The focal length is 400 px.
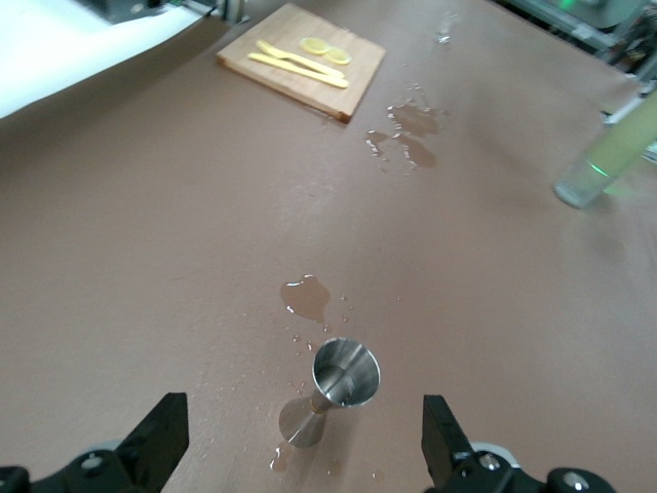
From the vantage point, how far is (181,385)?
0.335m

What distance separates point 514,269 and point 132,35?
2.288ft

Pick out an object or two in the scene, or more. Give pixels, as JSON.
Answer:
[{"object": "jigger", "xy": [344, 375]}]

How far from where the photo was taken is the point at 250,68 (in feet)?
2.120

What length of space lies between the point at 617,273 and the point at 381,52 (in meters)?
0.626

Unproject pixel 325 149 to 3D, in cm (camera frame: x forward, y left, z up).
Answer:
(60.3, 0.9, 15.3)

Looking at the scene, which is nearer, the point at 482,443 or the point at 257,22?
the point at 482,443

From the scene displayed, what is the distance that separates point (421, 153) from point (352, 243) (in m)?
0.276

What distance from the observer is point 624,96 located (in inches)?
53.28

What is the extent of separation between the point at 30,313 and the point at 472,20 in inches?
58.48

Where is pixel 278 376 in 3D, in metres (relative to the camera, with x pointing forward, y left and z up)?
(0.367, 0.049, -0.116)

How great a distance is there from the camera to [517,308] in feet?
1.734

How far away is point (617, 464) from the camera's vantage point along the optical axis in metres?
0.427

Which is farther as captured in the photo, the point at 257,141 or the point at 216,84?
the point at 216,84

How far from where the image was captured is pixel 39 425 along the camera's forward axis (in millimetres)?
287

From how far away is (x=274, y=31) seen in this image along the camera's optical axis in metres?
0.751

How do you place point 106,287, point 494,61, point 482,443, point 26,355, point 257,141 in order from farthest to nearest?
point 494,61, point 257,141, point 482,443, point 106,287, point 26,355

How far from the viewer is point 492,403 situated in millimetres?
424
